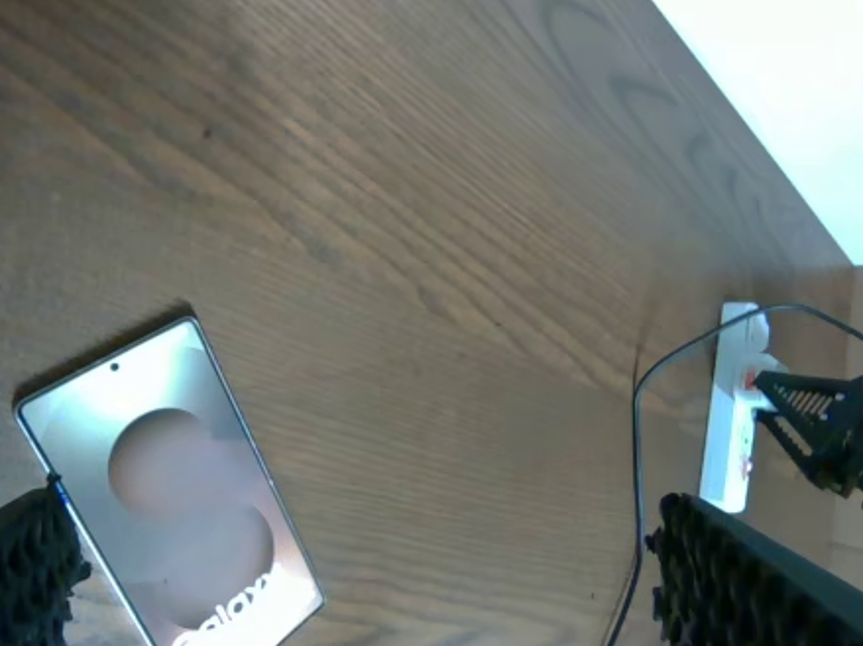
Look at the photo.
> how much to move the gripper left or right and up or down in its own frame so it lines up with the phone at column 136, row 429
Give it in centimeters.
10 cm left, 9 cm down
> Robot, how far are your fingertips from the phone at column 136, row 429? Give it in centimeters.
19 cm
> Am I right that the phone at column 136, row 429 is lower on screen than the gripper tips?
no
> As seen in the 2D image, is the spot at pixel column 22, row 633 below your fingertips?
yes
